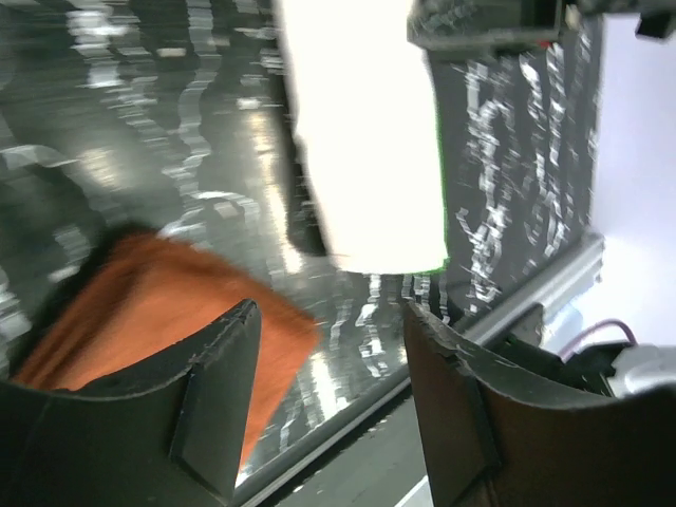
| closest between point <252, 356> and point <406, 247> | point <252, 356> |
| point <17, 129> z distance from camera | 0.182 m |
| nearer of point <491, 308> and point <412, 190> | point <412, 190> |
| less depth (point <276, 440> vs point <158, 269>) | point <158, 269> |
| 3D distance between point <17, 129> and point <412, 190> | 0.212 m |
